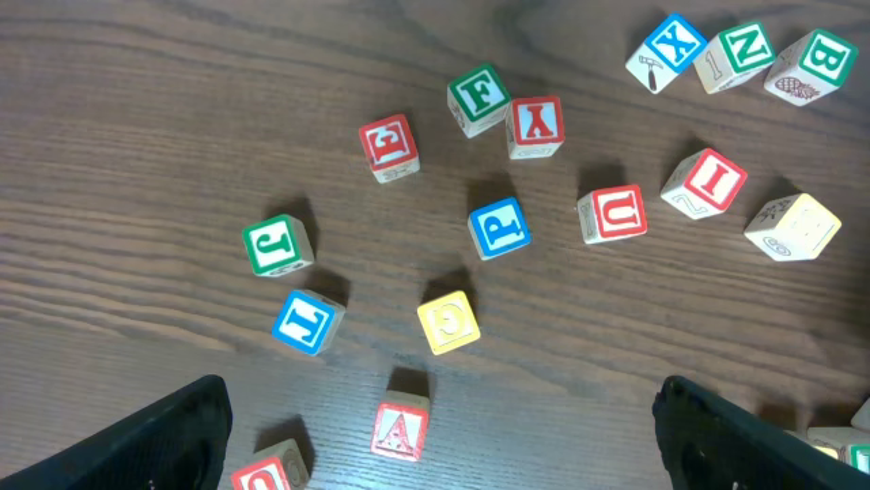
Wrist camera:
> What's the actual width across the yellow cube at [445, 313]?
3.0 centimeters
